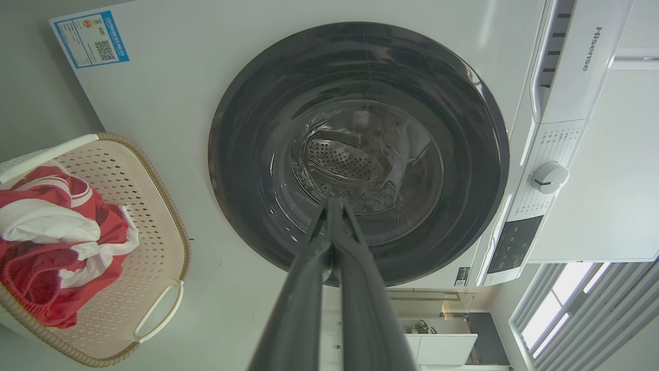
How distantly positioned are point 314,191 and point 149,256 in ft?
1.138

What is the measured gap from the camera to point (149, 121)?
425 mm

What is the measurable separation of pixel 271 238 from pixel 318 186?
0.143 m

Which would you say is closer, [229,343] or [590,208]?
[590,208]

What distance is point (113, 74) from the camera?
0.391 m

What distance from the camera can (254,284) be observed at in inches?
24.98

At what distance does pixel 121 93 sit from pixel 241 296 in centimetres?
86.0

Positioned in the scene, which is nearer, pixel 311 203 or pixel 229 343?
pixel 311 203

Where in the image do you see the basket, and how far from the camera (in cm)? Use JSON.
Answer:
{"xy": [154, 226], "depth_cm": 46.1}

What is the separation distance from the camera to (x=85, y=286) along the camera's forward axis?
36.8cm

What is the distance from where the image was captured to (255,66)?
0.342 m

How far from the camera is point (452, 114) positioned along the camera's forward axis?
352mm

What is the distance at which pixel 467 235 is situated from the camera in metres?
0.441

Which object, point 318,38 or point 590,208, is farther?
point 590,208

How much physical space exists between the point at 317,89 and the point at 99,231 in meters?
0.412

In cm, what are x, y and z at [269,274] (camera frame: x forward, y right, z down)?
(60.6, -15.2, 19.2)

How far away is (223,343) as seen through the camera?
90.0cm

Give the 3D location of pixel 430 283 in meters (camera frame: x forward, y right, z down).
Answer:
(0.560, 0.224, 0.197)
